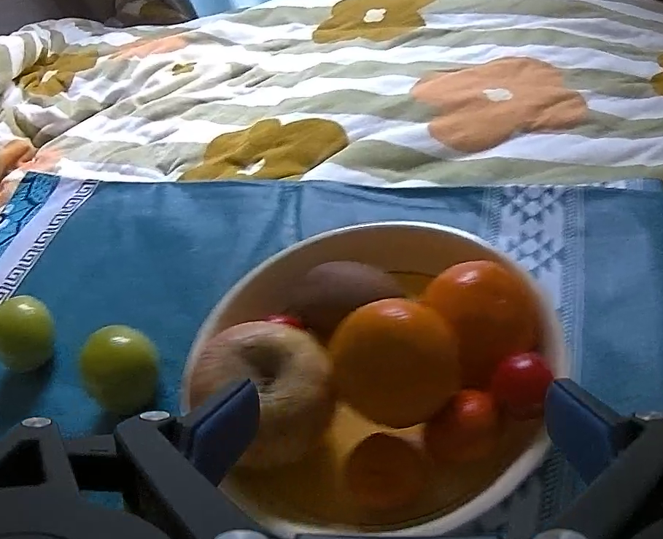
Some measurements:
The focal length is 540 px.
<question>Which is closer to the camera if you compare the brown kiwi at pixel (344, 288) and the spot at pixel (524, 497)?</question>
<answer>the spot at pixel (524, 497)</answer>
<question>Tell me how far into the scene the cream bowl at pixel (246, 284) sits, measured from the camera. (in centimetres) Roughly is fine.</question>
<answer>33 cm</answer>
<question>Which lies at a shorter distance from the camera: the spot at pixel (86, 17) or the spot at pixel (225, 92)?</question>
<answer>the spot at pixel (225, 92)</answer>
<question>Is the spot at pixel (400, 499) nearer to the camera than the spot at pixel (165, 105), or the other way round?</question>
<answer>the spot at pixel (400, 499)</answer>
